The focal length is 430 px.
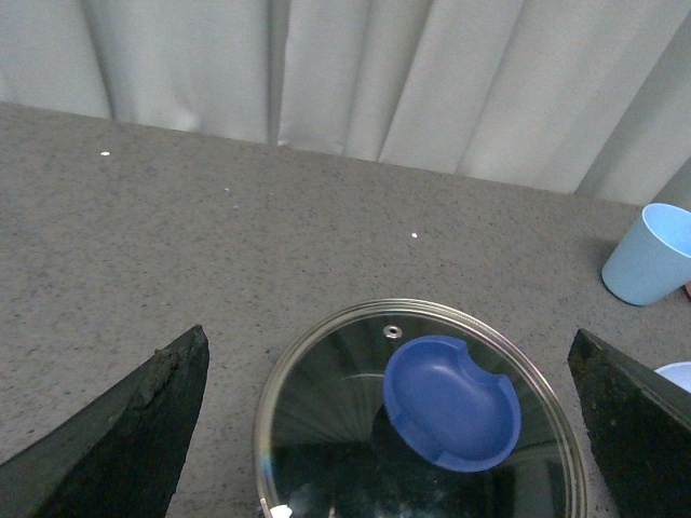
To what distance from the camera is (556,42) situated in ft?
1.399

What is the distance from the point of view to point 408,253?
434mm

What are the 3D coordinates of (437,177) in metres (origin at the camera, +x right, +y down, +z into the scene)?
(0.115, -0.110, 0.534)

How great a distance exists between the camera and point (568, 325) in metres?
0.407

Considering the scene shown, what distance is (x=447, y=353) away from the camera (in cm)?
19.9

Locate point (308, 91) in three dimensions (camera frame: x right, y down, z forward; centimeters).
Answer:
(-3.9, -18.6, 45.7)

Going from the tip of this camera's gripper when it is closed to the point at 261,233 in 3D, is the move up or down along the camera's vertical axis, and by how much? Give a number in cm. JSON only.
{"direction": "up", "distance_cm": 5.0}

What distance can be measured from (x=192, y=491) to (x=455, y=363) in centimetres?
18.1

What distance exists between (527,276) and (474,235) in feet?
0.230

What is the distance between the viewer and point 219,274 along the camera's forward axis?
0.375 m

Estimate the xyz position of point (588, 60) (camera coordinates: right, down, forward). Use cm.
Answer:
(24.8, -20.9, 43.4)

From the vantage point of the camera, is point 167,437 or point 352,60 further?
point 352,60

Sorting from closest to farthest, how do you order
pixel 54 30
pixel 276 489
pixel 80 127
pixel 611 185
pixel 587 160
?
pixel 276 489
pixel 54 30
pixel 80 127
pixel 587 160
pixel 611 185

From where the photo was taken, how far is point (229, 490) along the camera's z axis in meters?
0.263

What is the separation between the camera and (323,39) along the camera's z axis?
0.414 m

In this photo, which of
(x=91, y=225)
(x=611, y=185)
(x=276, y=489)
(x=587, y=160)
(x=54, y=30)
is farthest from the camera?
(x=611, y=185)

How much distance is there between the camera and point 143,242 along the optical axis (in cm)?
38.5

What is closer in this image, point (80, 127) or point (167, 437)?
point (167, 437)

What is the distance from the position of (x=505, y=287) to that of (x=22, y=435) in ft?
1.318

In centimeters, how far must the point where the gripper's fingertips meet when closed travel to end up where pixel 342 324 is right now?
15.1

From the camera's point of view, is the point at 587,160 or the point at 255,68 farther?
the point at 587,160

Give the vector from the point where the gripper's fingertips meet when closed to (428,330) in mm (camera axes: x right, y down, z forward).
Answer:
(41, 21, 163)

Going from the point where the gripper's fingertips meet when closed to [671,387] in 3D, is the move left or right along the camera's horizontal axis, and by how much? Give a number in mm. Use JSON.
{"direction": "right", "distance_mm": 50}

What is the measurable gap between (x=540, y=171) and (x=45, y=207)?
0.544m

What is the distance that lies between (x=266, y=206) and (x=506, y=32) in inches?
11.37

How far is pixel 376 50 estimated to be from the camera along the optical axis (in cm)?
44.3

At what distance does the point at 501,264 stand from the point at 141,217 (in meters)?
0.360
